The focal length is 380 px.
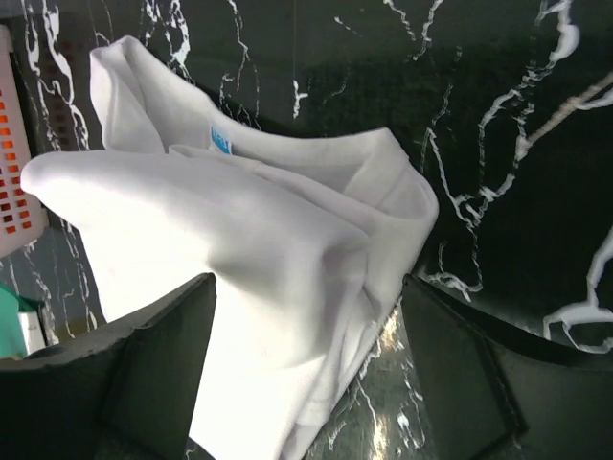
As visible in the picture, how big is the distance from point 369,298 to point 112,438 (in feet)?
0.366

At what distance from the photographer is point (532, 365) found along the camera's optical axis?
0.062 meters

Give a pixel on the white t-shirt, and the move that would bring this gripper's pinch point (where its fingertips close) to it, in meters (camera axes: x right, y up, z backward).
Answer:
(239, 249), offset (-0.025, 0.013, 0.004)

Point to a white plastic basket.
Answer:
(14,172)

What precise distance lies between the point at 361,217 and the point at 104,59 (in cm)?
18.1

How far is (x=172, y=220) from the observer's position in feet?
0.497

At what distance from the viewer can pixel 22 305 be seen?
46.3 centimetres

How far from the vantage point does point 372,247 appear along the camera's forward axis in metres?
0.149

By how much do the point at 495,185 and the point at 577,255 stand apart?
35 millimetres

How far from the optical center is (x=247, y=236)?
143 millimetres

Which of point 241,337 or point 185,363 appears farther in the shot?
point 241,337

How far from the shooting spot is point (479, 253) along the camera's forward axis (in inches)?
5.64

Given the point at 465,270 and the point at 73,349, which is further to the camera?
the point at 465,270

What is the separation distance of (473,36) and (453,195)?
55mm

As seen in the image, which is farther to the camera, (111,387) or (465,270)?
(465,270)

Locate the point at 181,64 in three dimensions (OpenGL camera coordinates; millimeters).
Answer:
(-71, 94, -206)

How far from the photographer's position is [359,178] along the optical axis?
0.492ft

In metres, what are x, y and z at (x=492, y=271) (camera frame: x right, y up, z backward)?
(0.070, -0.014, -0.142)

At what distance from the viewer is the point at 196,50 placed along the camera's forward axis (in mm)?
197
